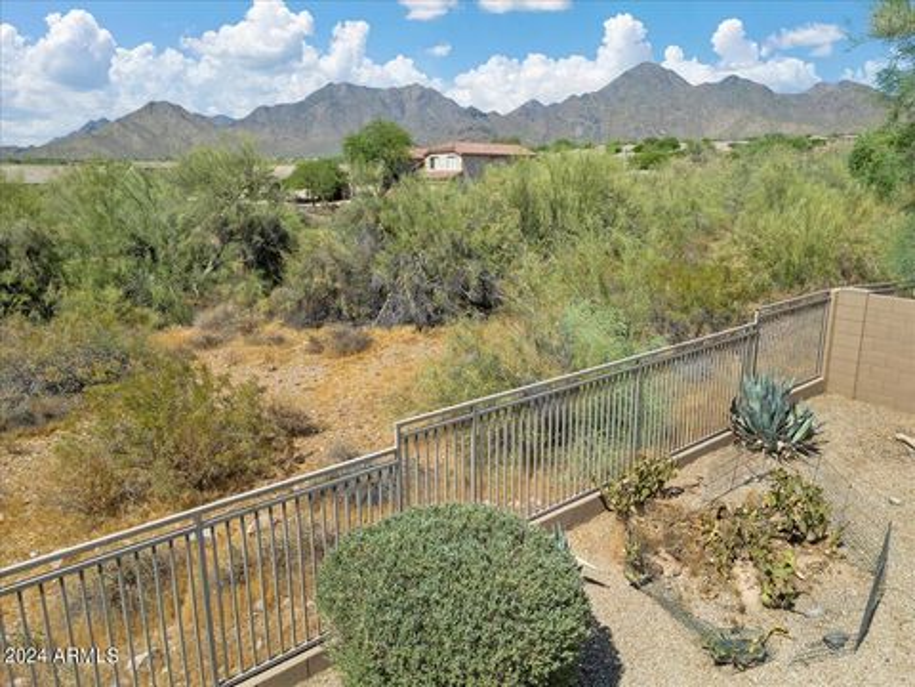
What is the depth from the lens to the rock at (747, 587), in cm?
535.2
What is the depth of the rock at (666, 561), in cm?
569.1
